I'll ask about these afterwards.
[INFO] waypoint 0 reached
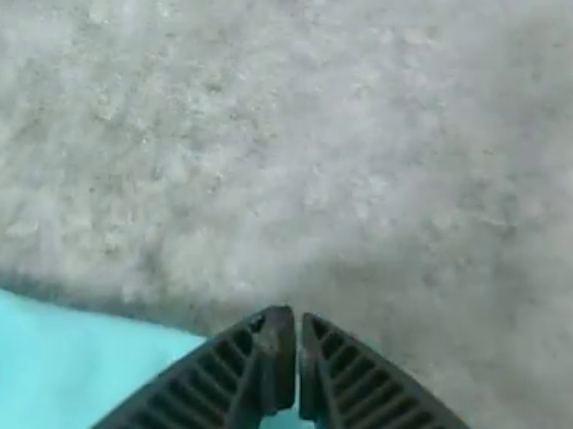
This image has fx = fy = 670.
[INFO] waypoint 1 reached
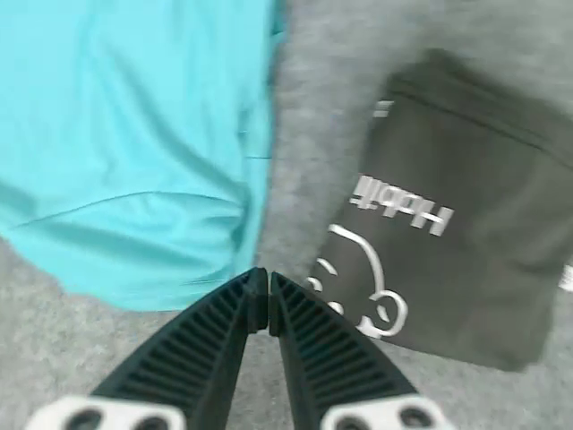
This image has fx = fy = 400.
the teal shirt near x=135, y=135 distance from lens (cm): 23
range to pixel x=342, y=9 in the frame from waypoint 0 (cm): 18
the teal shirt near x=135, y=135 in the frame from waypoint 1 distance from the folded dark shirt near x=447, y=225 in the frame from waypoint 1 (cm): 20
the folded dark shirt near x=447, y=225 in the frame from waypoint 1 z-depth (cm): 26
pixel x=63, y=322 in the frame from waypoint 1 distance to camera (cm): 26
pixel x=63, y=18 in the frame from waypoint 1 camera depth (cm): 23
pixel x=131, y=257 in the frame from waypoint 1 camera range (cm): 25
